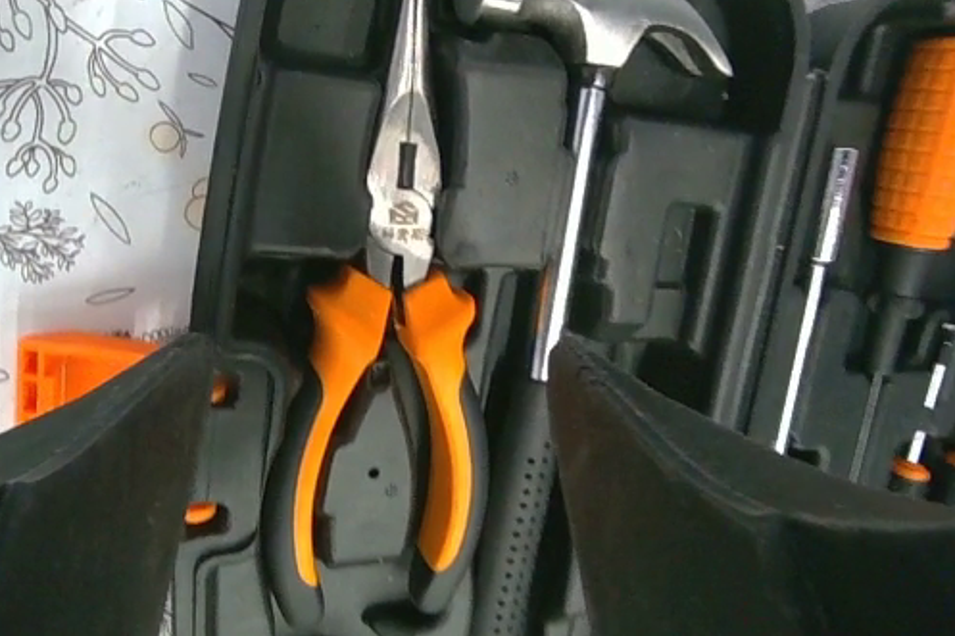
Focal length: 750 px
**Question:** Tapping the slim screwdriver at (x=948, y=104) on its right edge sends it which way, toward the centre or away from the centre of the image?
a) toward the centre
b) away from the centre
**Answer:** a

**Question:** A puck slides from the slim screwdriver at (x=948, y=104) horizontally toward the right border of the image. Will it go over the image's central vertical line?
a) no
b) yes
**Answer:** a

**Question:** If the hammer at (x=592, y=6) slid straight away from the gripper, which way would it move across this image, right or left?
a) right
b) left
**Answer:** a

